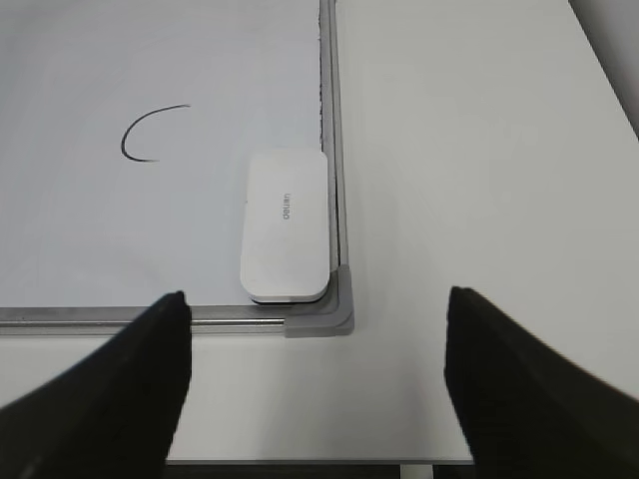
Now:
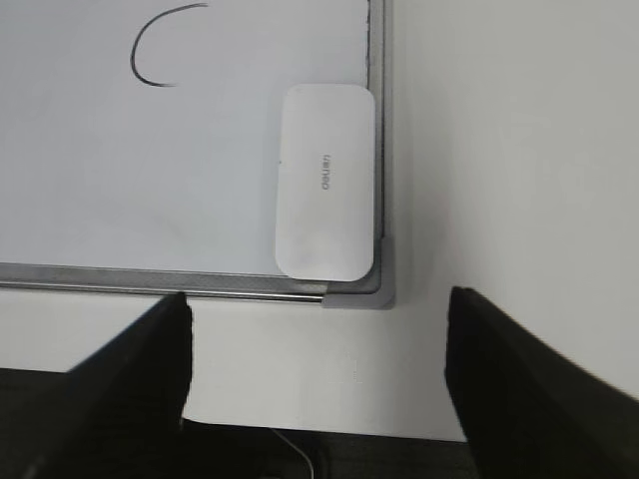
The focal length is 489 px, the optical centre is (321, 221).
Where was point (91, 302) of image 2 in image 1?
[55, 342]
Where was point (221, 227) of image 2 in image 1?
[190, 267]
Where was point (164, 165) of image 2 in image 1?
[141, 220]
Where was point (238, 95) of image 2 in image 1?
[212, 166]
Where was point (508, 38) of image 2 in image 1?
[434, 123]
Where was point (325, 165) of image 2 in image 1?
[286, 201]
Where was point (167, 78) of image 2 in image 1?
[152, 155]
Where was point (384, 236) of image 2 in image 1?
[341, 266]
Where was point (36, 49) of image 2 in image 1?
[39, 139]
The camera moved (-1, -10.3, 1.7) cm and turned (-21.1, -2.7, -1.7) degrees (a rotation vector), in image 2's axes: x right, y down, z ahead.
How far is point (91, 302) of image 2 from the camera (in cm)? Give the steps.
In image 1: (55, 342)
Lens distortion: small
Corrected for the turn = (55, 342) rotated by (21.1, 2.7, 1.7) degrees = (88, 151)
Shift in y = 151 - 302 = -151 px
Pixels from centre = 151 - 221 = -70 px
Depth = (focal length * move down - pixels from centre * move ahead) / shift = (489 * (-10.3) - (-70) * 1.7) / (-151) = (-5036.7 - (-119)) / (-151) = -4917.7 / (-151) = 32.6 cm
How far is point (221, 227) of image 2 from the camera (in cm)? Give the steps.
In image 1: (190, 267)
Lens distortion: small
Corrected for the turn = (190, 267) rotated by (21.1, 2.7, 1.7) degrees = (212, 80)
Shift in y = 80 - 227 = -147 px
Pixels from centre = 80 - 221 = -141 px
Depth = (focal length * move down - pixels from centre * move ahead) / shift = (489 * (-10.3) - (-141) * 1.7) / (-147) = (-5036.7 - (-239.7)) / (-147) = -4797 / (-147) = 32.6 cm
